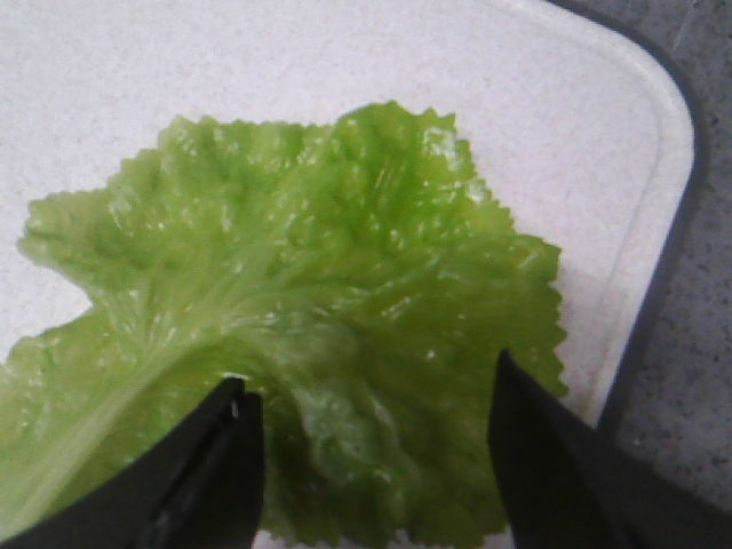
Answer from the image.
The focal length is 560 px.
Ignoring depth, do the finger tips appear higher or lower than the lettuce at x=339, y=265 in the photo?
lower
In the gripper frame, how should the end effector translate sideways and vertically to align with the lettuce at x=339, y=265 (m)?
left 0.009 m and up 0.023 m
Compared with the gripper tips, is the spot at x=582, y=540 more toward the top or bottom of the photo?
bottom
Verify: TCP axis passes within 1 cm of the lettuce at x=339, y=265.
no
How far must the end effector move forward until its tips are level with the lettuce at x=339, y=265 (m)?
0.025 m
